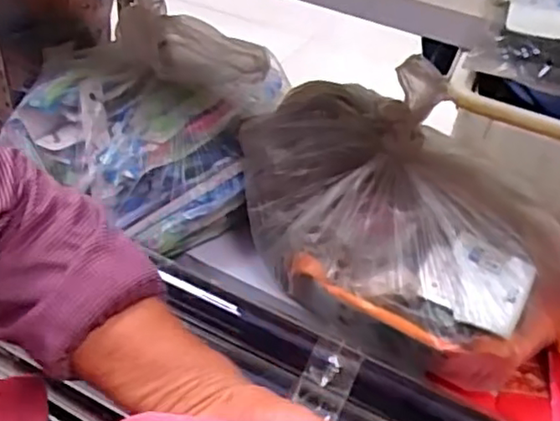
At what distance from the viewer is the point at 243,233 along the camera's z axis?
937mm

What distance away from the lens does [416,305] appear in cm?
69.4

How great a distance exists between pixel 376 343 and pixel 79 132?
0.49 meters

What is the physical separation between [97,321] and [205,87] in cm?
58.5

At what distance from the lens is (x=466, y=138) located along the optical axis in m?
0.89

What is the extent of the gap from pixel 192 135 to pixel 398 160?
0.960 feet

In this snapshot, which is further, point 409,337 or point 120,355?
point 409,337

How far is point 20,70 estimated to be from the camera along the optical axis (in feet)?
3.37

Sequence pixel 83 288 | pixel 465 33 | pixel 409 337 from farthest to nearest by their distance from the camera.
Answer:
1. pixel 409 337
2. pixel 465 33
3. pixel 83 288

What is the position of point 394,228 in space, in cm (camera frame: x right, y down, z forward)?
(13.0, 2.0, 72.2)

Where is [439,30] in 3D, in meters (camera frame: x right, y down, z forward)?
(0.136, -0.154, 0.547)

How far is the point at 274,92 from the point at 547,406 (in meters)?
0.60

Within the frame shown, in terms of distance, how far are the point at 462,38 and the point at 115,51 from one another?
560 millimetres

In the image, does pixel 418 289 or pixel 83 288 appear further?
pixel 418 289

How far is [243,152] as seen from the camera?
2.779ft

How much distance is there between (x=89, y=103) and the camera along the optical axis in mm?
846

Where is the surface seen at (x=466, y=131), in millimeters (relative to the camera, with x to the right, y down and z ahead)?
(258, -109, 883)

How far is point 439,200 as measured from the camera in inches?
28.62

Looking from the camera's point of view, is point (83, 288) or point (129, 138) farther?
point (129, 138)

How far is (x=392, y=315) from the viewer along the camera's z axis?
69.3 centimetres

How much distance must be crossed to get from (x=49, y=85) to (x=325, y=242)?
0.45 m

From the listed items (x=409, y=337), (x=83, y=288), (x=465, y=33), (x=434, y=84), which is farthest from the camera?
(x=434, y=84)

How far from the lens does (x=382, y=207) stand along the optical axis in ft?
2.38
